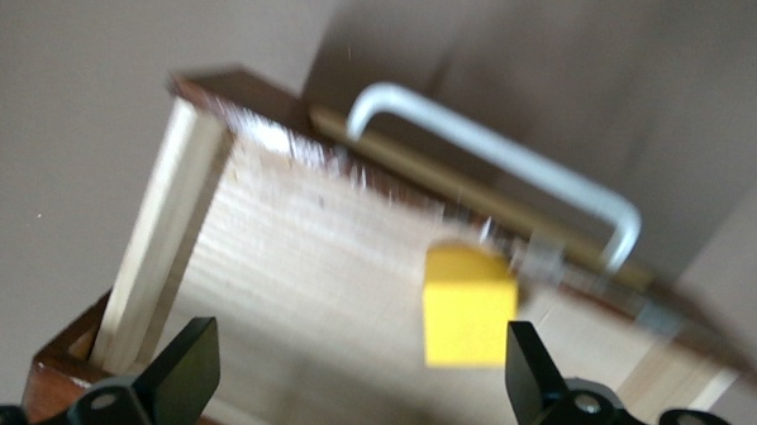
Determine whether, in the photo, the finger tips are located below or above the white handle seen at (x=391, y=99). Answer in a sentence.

The finger tips appear below the white handle seen at (x=391, y=99) in the photo.

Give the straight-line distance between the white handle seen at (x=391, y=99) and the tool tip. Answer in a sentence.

The distance separating the white handle seen at (x=391, y=99) from the fingertips is 126 mm.

